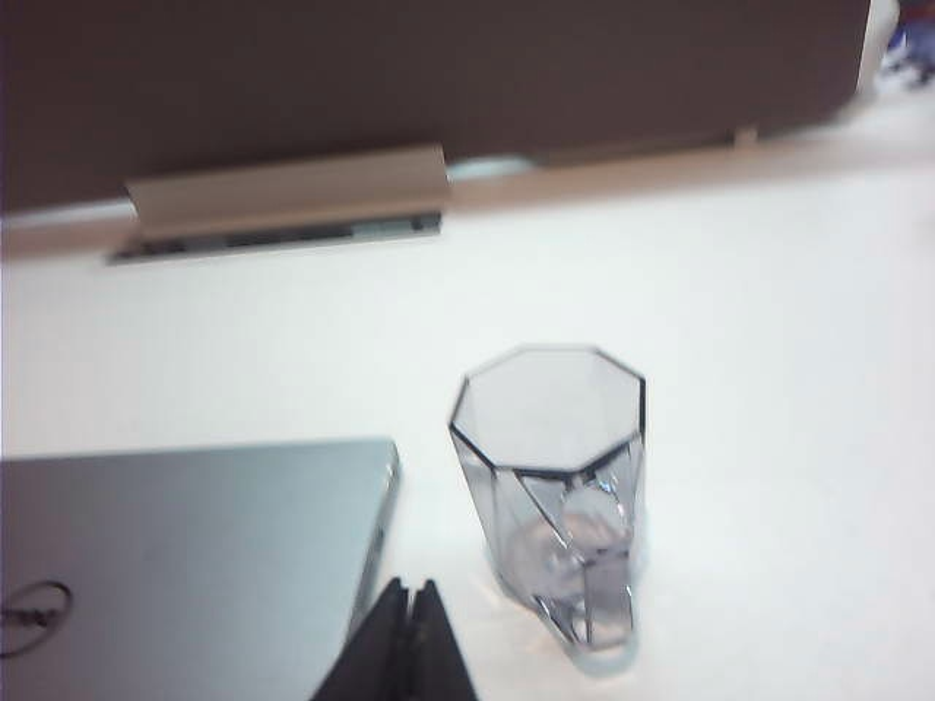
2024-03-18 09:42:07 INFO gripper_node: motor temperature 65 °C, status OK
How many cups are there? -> Just one cup
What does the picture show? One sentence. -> A clear, faceted cup stands on a white surface beside a closed grey laptop, with a dark panel behind them.
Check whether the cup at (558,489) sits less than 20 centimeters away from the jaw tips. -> yep
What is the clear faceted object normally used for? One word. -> Drinking
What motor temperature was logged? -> 65 °C
